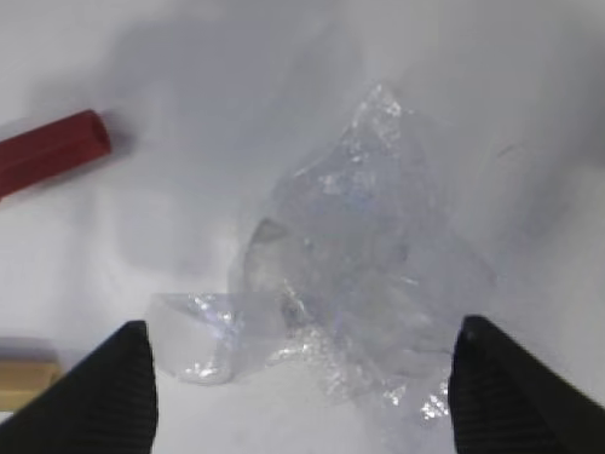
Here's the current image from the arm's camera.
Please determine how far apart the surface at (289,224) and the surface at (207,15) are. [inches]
About 2.2in, straight-line.
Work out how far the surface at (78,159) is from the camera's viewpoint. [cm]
Roughly 14.0cm.
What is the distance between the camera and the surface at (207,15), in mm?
I'd say 141mm.
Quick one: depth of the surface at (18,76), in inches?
Depth: 5.6in.
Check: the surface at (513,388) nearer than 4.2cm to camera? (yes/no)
No
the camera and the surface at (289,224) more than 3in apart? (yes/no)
Yes
